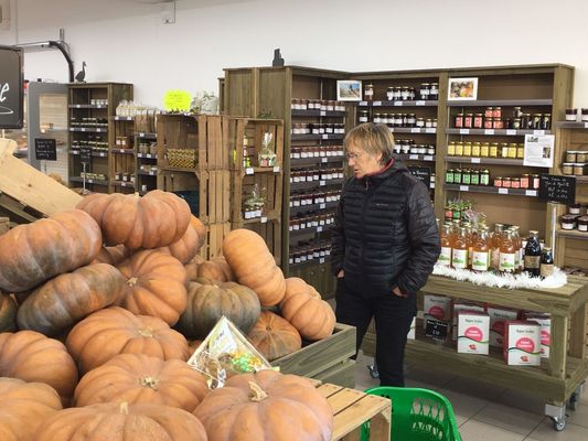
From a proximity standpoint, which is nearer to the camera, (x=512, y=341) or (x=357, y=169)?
(x=357, y=169)

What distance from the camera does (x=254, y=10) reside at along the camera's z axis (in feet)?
29.5

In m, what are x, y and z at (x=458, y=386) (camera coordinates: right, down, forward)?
(1.21, 1.22, 4.91)

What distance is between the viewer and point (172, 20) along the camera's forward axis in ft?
32.7

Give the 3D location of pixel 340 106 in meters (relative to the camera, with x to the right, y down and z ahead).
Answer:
(0.54, -1.34, 7.83)

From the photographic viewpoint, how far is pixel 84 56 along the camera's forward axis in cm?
1148

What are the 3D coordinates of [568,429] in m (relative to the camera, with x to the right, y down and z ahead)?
(1.74, 1.32, 4.23)

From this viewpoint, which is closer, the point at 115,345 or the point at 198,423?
the point at 198,423

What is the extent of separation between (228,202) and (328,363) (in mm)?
4129

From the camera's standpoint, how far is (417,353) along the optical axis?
4750mm

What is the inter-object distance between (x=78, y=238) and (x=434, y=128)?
18.4 ft

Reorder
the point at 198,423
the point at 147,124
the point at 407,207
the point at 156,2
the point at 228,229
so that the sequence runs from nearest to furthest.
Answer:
the point at 198,423, the point at 407,207, the point at 228,229, the point at 147,124, the point at 156,2

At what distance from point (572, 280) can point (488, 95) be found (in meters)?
3.08

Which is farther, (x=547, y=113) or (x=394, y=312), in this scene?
(x=547, y=113)

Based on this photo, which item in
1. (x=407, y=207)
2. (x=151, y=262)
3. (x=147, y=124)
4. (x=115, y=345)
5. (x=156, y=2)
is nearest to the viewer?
(x=115, y=345)

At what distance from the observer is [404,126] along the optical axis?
24.3 feet

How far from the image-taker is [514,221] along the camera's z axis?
6.92 m

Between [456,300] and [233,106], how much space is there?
3.82 meters

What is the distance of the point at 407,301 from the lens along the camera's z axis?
366 cm

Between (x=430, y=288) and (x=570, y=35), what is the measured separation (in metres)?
3.48

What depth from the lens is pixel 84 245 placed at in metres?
2.02

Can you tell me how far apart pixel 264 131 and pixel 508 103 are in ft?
8.04

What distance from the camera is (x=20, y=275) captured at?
6.34 ft
